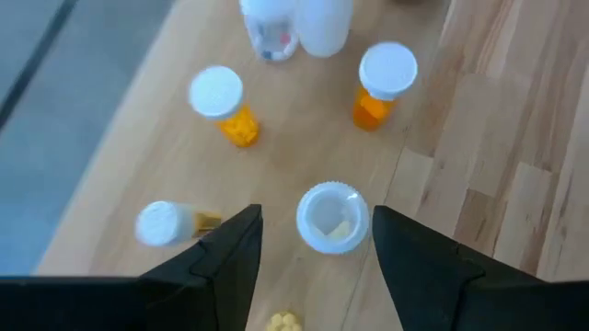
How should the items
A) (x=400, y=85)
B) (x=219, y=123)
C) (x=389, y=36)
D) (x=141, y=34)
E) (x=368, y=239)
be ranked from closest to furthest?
(x=400, y=85) → (x=219, y=123) → (x=368, y=239) → (x=389, y=36) → (x=141, y=34)

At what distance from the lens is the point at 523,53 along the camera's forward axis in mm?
357

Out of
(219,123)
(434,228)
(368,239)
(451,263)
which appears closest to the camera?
(451,263)

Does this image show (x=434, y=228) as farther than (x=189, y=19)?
Yes

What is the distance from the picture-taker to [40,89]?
138.3 centimetres

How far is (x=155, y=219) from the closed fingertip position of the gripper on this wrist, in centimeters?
6.9

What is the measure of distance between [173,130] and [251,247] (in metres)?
0.150

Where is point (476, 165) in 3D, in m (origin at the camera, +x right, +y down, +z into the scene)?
(0.203, -0.002, 0.334)

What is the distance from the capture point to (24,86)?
1390 mm

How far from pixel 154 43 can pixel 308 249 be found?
0.189 metres

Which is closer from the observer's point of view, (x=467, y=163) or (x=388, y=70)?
(x=388, y=70)

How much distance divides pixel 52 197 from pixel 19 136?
1.132ft

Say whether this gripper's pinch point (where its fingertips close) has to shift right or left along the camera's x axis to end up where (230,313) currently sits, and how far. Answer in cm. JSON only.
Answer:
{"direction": "left", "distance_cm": 2.5}

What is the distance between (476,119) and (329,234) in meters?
0.299

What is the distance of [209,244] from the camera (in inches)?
2.85

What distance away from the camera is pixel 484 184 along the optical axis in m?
0.329

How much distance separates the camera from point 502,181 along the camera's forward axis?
328 mm

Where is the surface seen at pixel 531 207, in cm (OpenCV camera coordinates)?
(25.6, 4.3, 32.1)

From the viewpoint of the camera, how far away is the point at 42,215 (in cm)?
125.4

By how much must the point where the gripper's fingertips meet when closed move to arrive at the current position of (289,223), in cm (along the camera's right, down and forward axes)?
(-1.4, 1.6, 7.9)

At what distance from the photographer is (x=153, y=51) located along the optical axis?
22.2 cm

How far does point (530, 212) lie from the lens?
1.048 ft

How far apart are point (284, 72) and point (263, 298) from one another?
15.0 centimetres

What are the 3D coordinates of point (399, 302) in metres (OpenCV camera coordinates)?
(0.030, 0.039, 0.087)

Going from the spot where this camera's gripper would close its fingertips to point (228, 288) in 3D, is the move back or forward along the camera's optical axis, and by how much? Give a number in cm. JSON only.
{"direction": "back", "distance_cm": 4.5}

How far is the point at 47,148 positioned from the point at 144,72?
1.487 m

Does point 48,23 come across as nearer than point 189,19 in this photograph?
No
